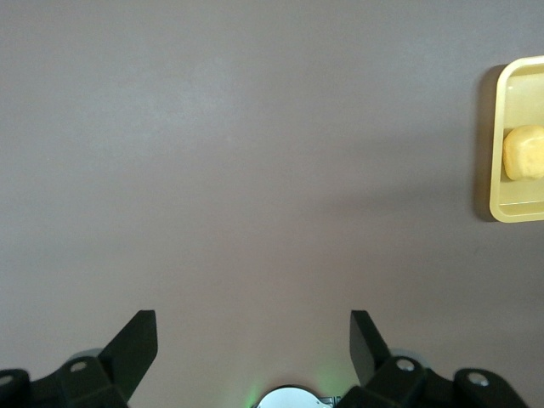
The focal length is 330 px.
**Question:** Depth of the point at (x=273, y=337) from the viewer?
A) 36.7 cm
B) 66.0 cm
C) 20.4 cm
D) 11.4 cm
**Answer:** B) 66.0 cm

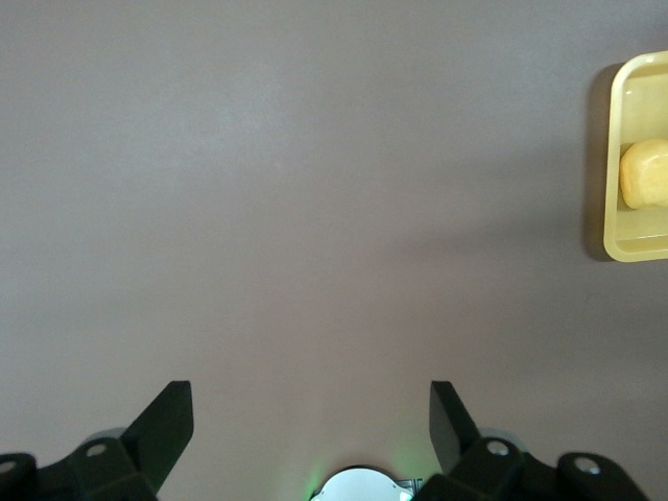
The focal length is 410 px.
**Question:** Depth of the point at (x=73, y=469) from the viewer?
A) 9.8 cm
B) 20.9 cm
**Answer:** A) 9.8 cm

